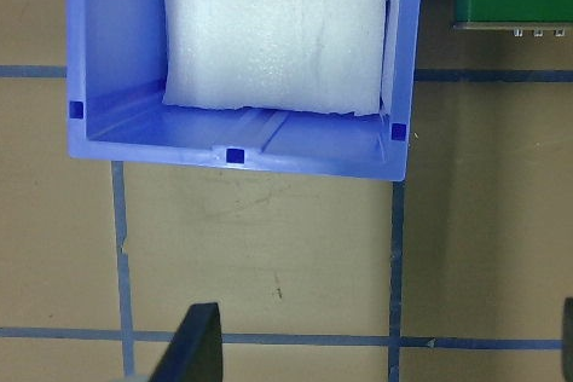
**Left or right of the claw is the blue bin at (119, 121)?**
left

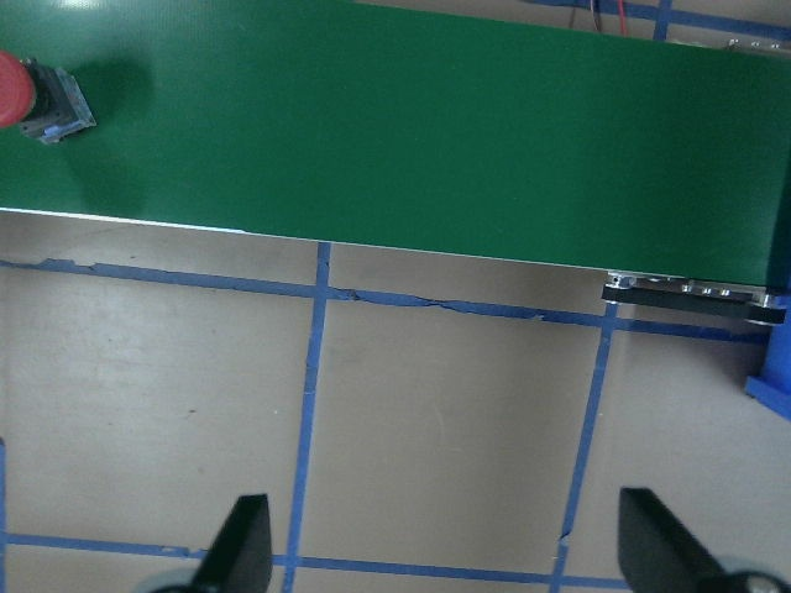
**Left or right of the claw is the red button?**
left

